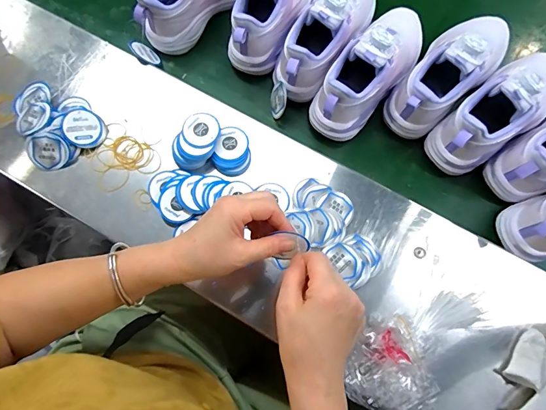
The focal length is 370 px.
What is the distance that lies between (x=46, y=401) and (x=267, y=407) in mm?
359

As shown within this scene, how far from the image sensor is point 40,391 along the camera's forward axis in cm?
25.9

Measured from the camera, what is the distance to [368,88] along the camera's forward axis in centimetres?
47.1

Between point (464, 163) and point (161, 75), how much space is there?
43.6 cm

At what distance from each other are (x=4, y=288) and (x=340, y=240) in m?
0.362

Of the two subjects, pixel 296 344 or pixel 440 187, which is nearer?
pixel 296 344

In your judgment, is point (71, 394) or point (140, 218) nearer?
point (71, 394)

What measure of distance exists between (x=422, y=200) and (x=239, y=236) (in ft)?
0.972

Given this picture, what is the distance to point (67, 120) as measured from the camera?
473mm

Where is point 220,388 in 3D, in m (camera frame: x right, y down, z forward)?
(-0.067, 0.232, 0.468)

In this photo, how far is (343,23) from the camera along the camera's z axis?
1.576 feet

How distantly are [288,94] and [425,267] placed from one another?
287 millimetres

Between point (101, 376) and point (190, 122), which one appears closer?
point (101, 376)

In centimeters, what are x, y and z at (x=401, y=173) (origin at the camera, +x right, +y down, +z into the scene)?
(18.0, -4.4, 52.9)

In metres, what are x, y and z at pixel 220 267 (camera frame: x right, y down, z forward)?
(-0.047, 0.056, 0.330)

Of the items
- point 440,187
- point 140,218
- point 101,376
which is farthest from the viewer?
point 440,187

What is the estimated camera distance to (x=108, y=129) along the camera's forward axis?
494 millimetres

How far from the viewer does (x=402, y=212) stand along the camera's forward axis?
48.3cm

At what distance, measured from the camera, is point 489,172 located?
0.506 metres

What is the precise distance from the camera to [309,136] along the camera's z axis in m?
0.543

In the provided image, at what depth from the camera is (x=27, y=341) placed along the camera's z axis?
0.329m

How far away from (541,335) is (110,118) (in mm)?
602

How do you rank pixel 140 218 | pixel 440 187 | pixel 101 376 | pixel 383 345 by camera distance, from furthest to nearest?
pixel 440 187 > pixel 140 218 > pixel 383 345 > pixel 101 376
